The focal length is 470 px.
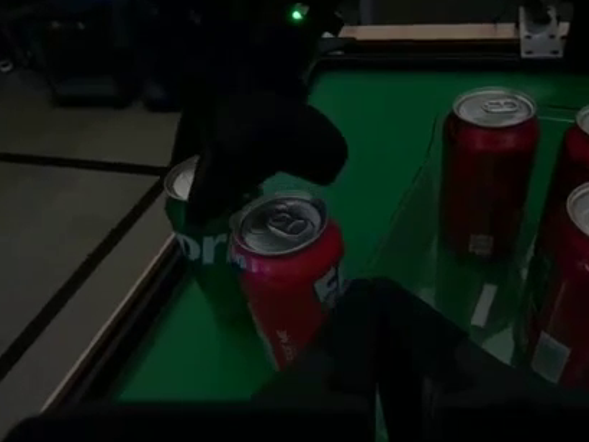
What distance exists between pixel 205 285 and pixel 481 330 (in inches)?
7.83

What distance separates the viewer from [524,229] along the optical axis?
0.391 m

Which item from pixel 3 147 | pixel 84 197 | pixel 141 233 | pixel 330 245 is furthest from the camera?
pixel 3 147

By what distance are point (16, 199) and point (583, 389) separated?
8.140 feet

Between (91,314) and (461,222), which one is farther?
(91,314)

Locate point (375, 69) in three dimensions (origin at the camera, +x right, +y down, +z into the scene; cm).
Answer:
(12.0, -22.3, 68.1)

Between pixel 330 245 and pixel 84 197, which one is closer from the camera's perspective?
pixel 330 245

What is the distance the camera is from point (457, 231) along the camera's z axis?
356 millimetres

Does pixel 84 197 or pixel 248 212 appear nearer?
pixel 248 212

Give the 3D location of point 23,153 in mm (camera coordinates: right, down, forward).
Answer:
(-1454, -365, 2594)

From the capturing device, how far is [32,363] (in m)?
1.509

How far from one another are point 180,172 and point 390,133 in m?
0.306

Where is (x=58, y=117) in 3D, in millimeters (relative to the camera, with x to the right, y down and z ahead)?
(-1414, -624, 2883)

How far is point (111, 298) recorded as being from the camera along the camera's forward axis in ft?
5.439

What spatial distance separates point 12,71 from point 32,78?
1.049 ft

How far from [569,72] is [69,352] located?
154.2 centimetres

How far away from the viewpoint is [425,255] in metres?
0.393

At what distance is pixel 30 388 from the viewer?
4.722ft

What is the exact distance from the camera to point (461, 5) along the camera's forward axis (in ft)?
9.955

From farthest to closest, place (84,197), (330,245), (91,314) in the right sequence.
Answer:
(84,197) → (91,314) → (330,245)

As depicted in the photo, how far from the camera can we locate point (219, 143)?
0.690 ft

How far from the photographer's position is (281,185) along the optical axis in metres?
0.508

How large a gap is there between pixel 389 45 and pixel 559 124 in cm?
30.4
